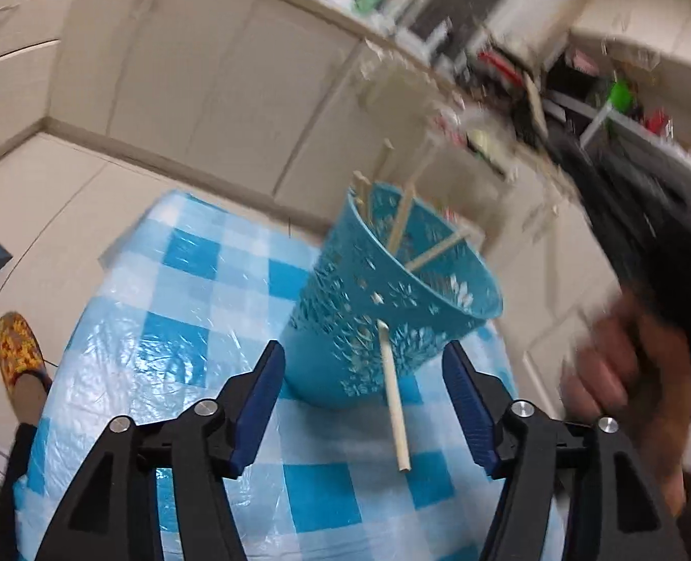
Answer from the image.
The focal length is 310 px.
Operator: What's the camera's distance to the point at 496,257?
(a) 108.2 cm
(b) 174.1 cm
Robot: a
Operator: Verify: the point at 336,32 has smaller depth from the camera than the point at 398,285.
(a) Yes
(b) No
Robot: b
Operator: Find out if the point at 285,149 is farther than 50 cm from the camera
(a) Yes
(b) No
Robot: a
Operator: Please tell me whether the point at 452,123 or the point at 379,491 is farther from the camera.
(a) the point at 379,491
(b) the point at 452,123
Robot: b
